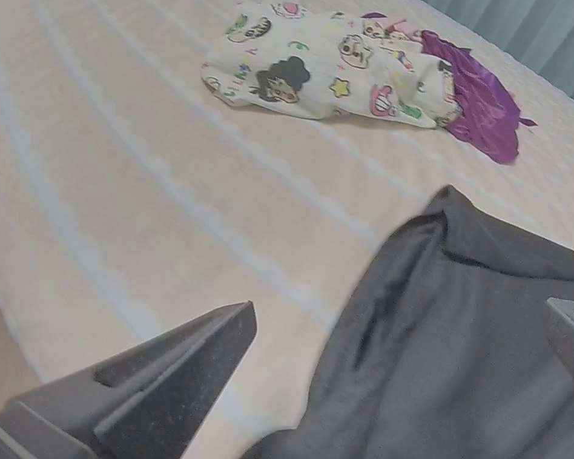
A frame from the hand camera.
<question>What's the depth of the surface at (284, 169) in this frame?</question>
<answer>27.2cm</answer>
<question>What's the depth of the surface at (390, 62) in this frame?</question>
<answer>31.0cm</answer>
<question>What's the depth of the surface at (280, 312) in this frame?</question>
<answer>20.2cm</answer>
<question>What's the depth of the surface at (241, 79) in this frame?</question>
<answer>30.4cm</answer>
